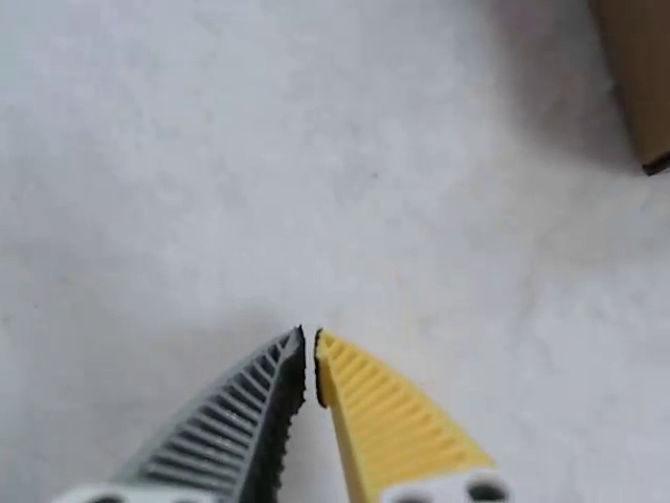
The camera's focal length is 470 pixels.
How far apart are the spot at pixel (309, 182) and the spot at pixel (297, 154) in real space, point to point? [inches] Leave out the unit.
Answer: 0.4
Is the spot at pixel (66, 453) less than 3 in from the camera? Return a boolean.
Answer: false
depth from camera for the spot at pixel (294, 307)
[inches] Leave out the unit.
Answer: 6.3
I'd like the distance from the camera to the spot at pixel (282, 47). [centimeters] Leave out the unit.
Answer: 17.2
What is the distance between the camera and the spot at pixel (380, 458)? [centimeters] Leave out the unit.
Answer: 8.6
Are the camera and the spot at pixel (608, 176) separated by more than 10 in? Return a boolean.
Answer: false
